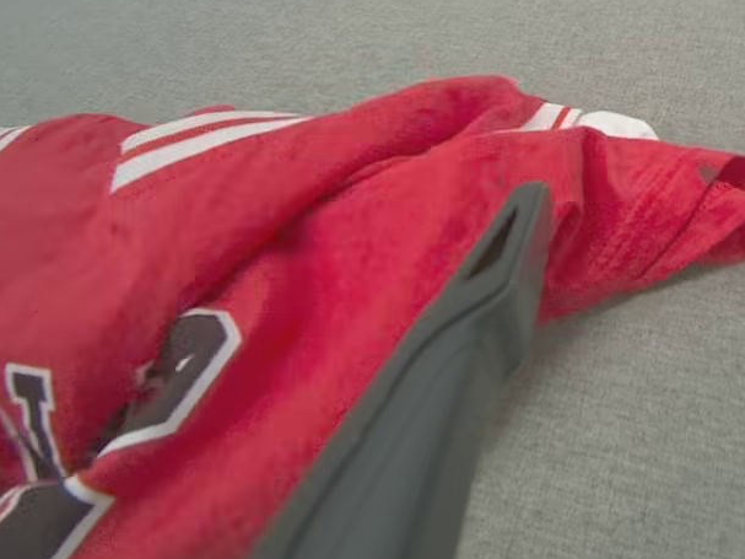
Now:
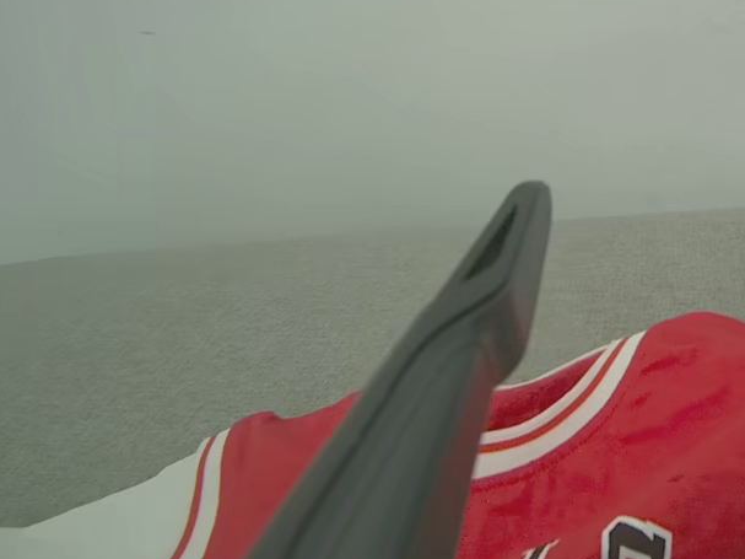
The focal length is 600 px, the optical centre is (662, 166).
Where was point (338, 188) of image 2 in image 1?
out of view
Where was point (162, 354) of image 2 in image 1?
[285, 42]
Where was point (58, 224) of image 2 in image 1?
out of view
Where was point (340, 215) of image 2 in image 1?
out of view
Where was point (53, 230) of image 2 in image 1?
out of view
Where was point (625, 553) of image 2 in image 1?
out of view
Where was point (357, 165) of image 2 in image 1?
out of view
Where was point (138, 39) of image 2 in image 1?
out of view
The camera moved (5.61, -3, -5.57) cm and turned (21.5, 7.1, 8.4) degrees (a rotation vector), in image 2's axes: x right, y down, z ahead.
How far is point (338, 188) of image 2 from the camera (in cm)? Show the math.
Match in image 1: out of view, so can't triangulate
Estimated depth ≈ 68.2 cm
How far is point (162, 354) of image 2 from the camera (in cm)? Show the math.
Match in image 1: (285, 42)
Lens distortion: too large to triangulate
Estimated depth ≈ 35.5 cm
